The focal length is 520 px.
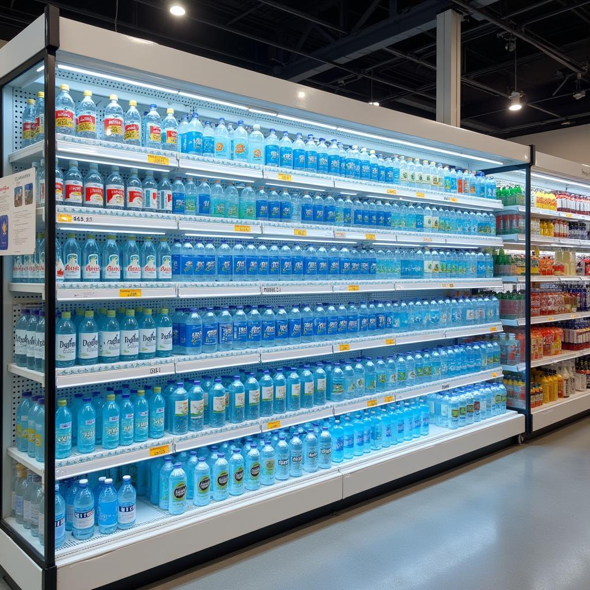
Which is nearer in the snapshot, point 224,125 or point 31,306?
point 31,306

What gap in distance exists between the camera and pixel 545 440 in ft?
17.1

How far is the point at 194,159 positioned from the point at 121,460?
1651 mm

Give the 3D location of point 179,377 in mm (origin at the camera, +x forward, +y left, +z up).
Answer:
(3361, 746, -530)

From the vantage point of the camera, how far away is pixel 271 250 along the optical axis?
3463 mm

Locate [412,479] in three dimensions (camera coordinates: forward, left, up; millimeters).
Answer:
(4059, -918, -1435)

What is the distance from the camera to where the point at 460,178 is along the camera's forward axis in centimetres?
489

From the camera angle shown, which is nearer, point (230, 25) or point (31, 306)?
point (31, 306)

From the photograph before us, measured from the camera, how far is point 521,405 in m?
5.13

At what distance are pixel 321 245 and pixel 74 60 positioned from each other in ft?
7.07

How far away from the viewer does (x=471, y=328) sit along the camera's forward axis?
15.4ft

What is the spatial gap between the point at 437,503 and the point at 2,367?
2927 millimetres

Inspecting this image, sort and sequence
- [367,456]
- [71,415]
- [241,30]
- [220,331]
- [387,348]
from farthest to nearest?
[241,30] → [387,348] → [367,456] → [220,331] → [71,415]

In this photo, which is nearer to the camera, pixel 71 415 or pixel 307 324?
pixel 71 415

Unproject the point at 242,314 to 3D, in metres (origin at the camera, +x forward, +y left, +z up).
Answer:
(3.30, 0.33, -0.13)

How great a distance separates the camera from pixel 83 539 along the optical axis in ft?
8.36

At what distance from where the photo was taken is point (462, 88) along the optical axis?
998 cm

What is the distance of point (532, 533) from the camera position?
10.7 feet

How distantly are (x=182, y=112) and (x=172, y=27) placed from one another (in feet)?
15.2

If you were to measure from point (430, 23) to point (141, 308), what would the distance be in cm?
516

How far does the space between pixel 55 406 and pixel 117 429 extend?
1.46 ft

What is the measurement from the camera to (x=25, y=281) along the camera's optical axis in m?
2.70

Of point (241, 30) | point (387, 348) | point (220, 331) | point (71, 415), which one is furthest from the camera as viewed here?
point (241, 30)
